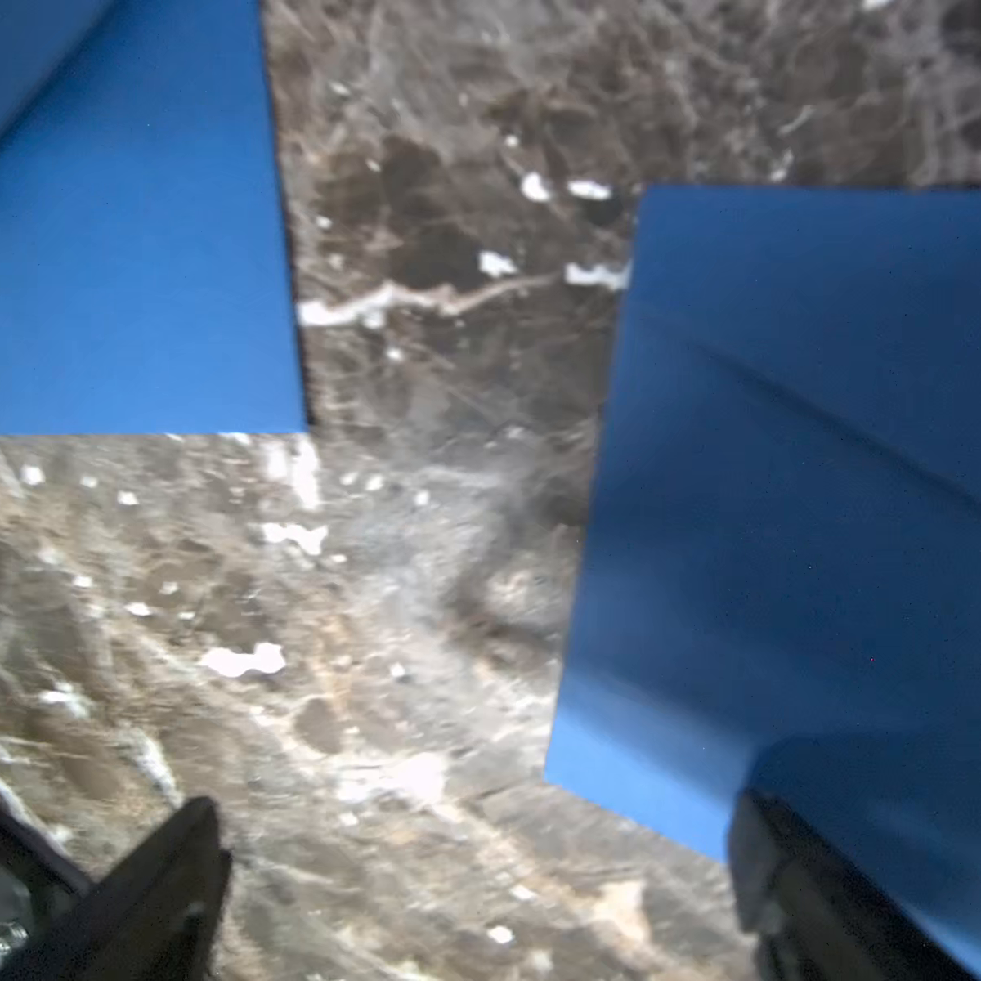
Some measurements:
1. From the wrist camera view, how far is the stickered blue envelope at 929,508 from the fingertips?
About 3.3in from the stickered blue envelope at 929,508.
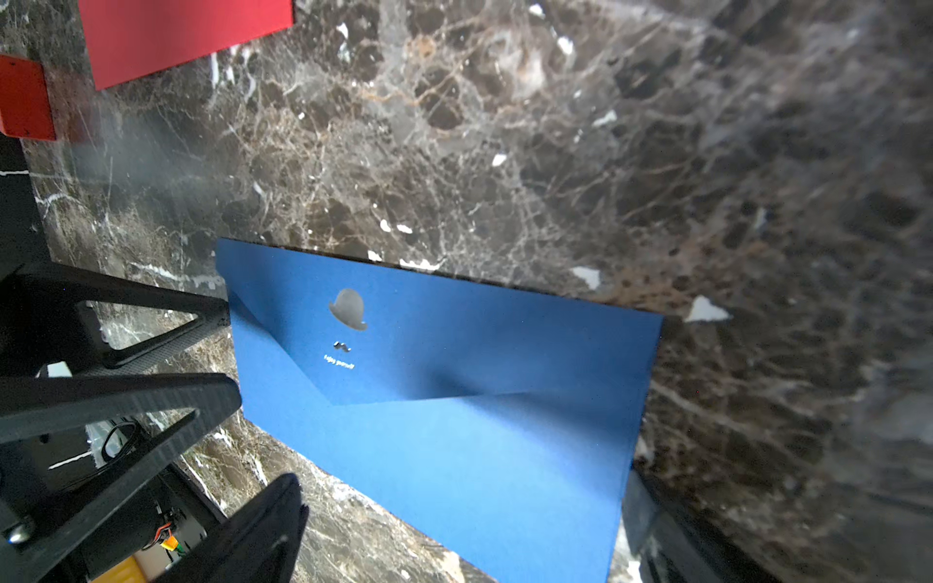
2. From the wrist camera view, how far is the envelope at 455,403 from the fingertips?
About 1.2in from the envelope at 455,403.
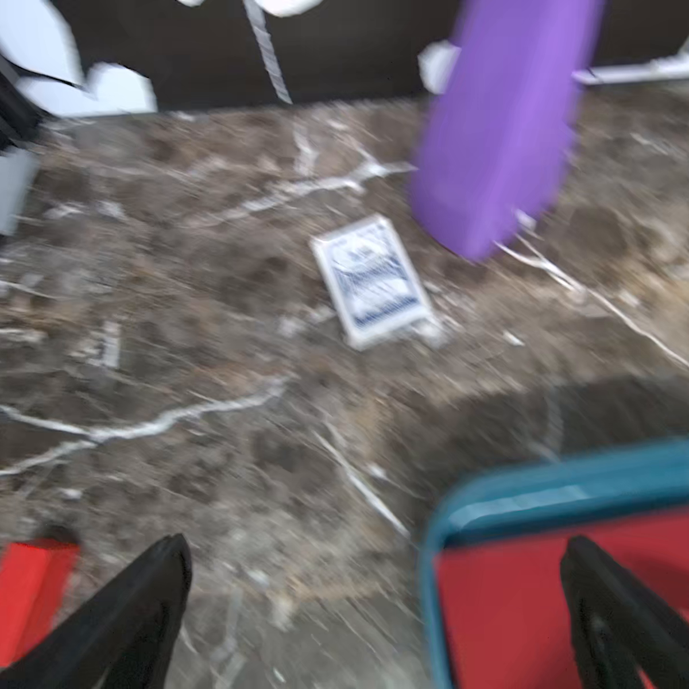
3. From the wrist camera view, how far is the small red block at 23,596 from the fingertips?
About 10.6in from the small red block at 23,596.
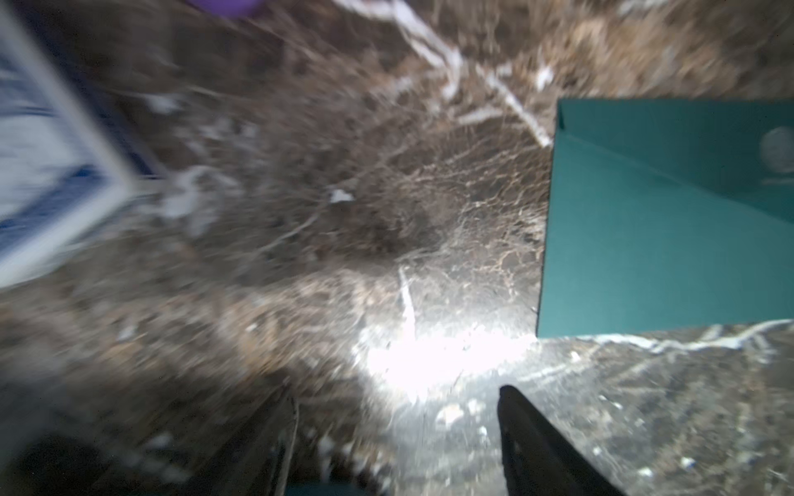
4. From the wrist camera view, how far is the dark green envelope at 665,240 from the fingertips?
About 6.2in from the dark green envelope at 665,240.
